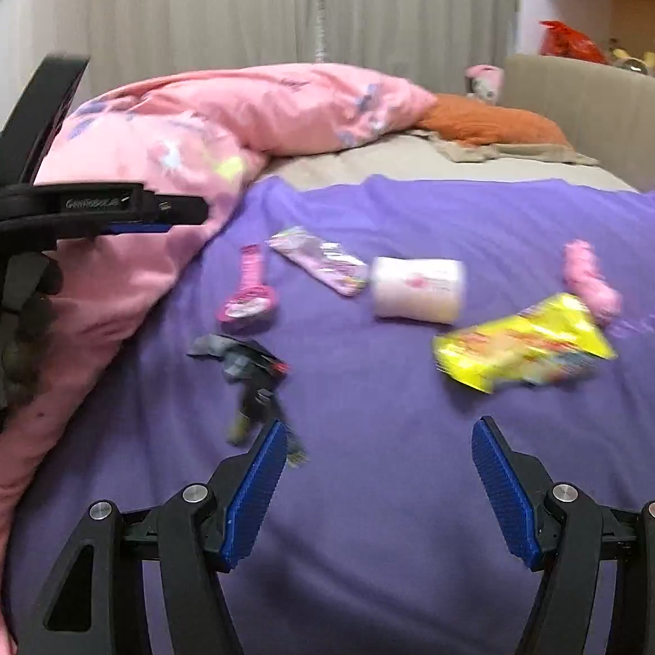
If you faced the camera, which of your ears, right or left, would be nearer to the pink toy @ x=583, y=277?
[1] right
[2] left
2

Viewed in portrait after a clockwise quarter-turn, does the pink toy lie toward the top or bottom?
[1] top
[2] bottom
2

